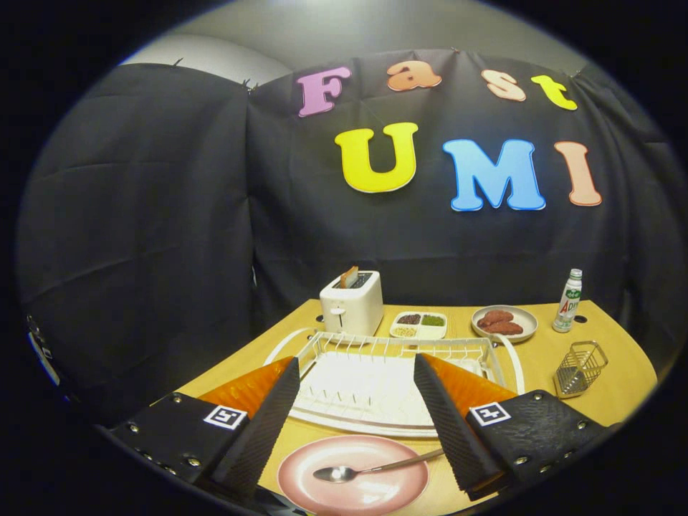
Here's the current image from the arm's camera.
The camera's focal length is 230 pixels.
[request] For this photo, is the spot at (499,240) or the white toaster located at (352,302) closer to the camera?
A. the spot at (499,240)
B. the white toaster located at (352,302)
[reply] B.
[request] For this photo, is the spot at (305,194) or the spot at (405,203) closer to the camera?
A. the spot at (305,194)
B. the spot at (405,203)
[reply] B.
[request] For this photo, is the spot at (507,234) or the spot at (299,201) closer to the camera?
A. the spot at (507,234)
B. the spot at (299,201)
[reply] A.
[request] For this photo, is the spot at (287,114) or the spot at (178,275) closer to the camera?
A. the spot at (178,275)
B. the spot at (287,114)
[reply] A.
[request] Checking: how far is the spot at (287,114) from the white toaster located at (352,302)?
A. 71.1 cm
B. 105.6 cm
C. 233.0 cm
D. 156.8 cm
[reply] B.
